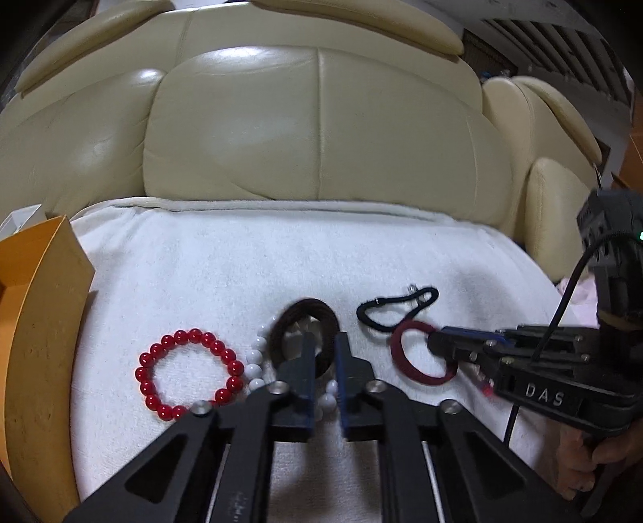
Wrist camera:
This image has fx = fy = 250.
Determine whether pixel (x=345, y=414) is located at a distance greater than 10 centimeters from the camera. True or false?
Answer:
false
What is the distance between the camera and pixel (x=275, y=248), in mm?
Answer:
217 millimeters
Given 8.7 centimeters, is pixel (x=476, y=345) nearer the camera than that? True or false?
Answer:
false
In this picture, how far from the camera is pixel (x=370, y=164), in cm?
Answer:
28.2 centimeters
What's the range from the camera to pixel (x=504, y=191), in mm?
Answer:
396 millimeters
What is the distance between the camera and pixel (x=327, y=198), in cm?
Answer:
28.8 centimeters
